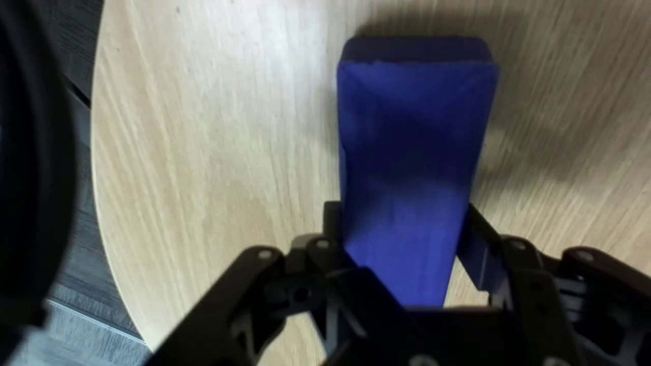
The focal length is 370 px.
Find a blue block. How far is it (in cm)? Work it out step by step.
Pixel: (414, 127)
Edge pixels: (339, 171), (474, 172)
Size in pixels = sqrt((474 - 339)^2 + (172 - 171)^2) = 135 px
True size: about 4.9 cm
Depth = focal length * true size / size in pixels = 370 * 4.9 / 135 = 13.4 cm
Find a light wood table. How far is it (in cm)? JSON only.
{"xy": [214, 167], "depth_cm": 19.6}
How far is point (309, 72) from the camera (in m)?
0.159
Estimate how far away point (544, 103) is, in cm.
15.2
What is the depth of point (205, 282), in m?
0.253
